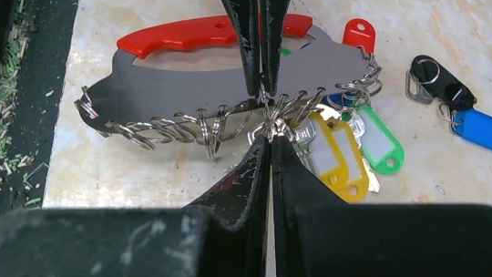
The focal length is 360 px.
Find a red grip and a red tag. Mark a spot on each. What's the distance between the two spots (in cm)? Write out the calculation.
Red grip: at (197, 33), depth ~ 20.7 cm
Red tag: at (357, 35), depth ~ 23.7 cm
Difference across the image ~ 9.9 cm
Depth difference = 23.7 - 20.7 = 3.0 cm
Straight-line distance = sqrt(difference across the image**2 + depth difference**2) = sqrt(9.9**2 + 3.0**2) = 10.3 cm
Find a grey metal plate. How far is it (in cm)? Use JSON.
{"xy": [192, 81], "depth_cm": 17.6}
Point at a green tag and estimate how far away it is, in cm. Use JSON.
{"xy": [380, 147], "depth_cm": 21.7}
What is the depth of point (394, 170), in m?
0.214
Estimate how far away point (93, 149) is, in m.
0.189
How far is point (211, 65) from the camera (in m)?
0.216
